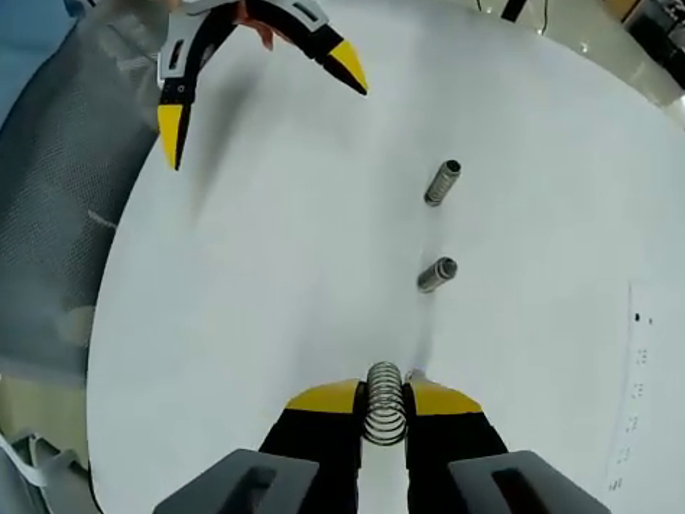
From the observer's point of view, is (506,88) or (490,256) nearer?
(490,256)

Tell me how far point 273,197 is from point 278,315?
10.2 cm

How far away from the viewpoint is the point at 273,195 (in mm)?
262

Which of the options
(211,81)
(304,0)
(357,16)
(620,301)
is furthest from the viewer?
(357,16)

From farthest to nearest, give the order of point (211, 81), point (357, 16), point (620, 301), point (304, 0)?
1. point (357, 16)
2. point (211, 81)
3. point (620, 301)
4. point (304, 0)

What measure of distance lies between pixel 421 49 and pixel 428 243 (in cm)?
26.7

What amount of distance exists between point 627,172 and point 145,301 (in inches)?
23.75

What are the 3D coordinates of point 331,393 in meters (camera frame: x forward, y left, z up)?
(0.100, 0.005, -0.048)

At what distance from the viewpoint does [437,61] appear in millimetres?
315

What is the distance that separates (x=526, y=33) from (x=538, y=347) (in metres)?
0.51

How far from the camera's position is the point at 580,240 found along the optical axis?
252 mm

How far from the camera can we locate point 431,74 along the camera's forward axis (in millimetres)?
307

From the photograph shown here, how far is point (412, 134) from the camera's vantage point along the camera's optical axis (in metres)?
0.28

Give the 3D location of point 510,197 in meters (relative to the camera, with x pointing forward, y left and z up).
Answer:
(0.264, -0.163, 0.059)

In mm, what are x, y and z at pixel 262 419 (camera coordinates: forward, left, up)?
(213, 66, -128)

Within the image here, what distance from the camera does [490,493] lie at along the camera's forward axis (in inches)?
1.67

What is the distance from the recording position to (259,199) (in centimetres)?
26.1

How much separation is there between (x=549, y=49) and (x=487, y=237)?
41.5 centimetres

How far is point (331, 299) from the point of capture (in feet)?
0.78

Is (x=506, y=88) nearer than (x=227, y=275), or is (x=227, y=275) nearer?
(x=227, y=275)

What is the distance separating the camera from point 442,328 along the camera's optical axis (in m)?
0.23

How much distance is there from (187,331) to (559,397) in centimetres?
33.9

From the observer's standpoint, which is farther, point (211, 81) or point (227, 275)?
point (211, 81)
